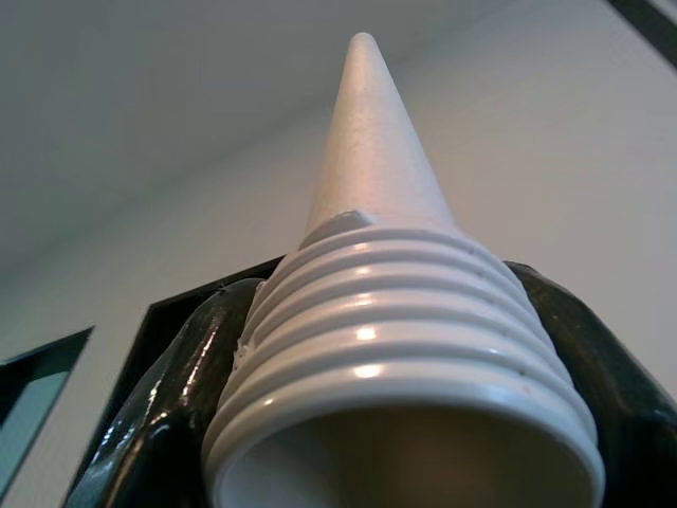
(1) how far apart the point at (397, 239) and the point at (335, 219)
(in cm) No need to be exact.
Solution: 1 cm
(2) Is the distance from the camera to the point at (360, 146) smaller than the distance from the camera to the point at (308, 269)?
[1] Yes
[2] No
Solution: 2
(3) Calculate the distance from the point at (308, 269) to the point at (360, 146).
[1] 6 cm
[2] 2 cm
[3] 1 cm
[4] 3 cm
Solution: 4
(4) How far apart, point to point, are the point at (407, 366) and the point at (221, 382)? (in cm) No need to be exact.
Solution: 3 cm
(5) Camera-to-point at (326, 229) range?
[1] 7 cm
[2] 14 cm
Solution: 1
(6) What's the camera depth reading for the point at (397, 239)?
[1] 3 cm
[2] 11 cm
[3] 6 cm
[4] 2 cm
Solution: 3
